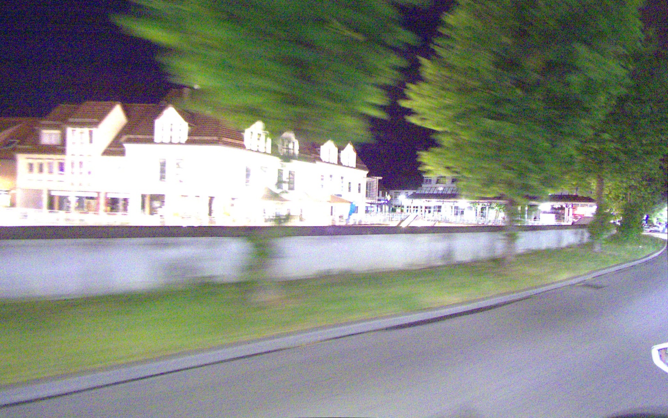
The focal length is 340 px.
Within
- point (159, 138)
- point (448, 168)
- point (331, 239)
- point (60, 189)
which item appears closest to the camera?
point (331, 239)

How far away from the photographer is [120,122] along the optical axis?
115ft

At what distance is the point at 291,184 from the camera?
17.7 ft

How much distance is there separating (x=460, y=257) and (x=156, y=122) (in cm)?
3036

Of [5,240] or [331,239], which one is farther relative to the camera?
[331,239]

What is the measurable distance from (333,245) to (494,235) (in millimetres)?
6610

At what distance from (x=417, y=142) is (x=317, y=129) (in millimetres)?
6071

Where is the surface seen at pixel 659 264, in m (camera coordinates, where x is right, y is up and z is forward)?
(10.23, -1.62, 10.85)

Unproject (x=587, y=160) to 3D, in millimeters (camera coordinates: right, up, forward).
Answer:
(9966, 1964, 13628)

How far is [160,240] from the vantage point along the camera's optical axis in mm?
5790

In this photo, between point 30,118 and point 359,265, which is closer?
point 359,265

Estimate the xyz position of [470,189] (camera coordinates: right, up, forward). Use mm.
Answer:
(3887, 606, 9927)

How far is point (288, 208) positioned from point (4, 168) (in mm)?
43869

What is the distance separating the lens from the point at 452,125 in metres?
7.74

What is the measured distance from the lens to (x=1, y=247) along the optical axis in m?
4.77

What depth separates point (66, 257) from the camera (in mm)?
5114

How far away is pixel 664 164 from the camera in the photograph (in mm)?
21600

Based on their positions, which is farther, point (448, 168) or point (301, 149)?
point (448, 168)

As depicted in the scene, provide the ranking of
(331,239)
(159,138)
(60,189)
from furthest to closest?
(60,189), (159,138), (331,239)

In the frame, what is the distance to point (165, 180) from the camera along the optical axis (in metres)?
31.3

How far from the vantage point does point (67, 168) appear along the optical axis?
32.7 meters

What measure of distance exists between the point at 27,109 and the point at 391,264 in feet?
160

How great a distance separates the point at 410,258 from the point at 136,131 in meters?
31.4
